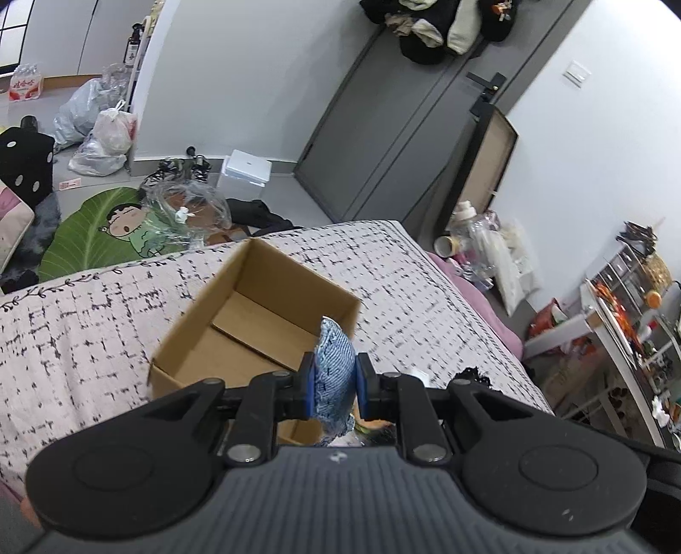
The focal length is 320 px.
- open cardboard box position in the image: (238, 324)
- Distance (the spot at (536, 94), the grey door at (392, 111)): 64.6 cm
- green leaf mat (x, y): (95, 232)
